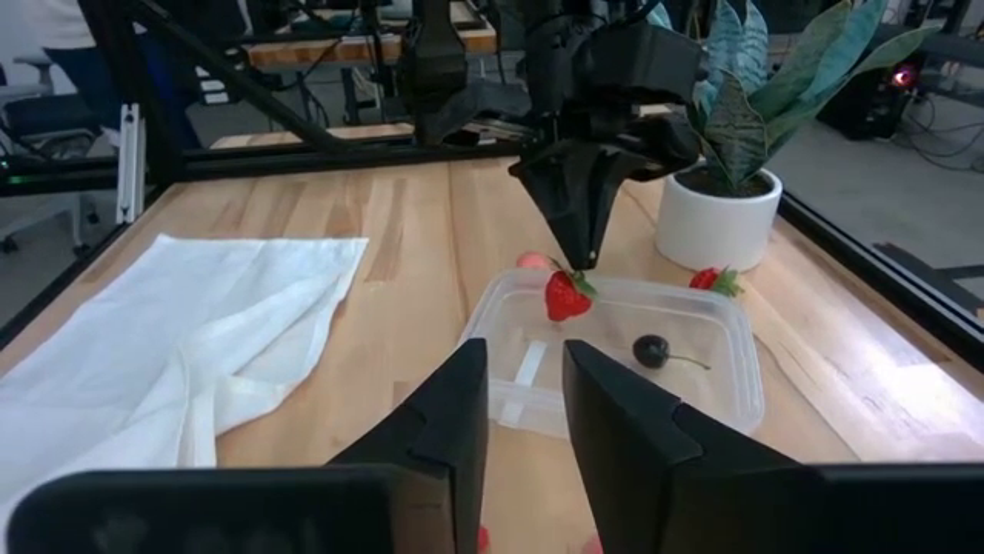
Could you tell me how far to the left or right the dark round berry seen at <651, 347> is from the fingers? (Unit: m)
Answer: Estimate: 0.101 meters right.
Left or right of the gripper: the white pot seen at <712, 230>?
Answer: Right, that's it.
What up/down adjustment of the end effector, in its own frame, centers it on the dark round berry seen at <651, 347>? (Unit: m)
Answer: Go 0.112 meters down.
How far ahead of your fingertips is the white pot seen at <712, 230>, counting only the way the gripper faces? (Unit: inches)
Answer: 12.8 inches.
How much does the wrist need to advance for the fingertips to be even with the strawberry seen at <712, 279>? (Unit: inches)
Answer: About 11.1 inches, forward only.
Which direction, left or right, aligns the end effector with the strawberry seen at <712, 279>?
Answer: Confirmed: right.
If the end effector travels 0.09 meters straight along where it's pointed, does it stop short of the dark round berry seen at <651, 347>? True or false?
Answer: True.
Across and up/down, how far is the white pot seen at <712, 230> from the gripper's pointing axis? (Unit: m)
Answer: Go 0.183 meters right and 0.060 meters down.
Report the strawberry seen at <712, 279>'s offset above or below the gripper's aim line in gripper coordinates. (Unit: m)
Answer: Move the gripper 0.089 meters down.
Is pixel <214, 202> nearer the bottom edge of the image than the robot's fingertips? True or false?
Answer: False.
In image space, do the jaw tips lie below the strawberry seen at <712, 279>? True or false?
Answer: True.
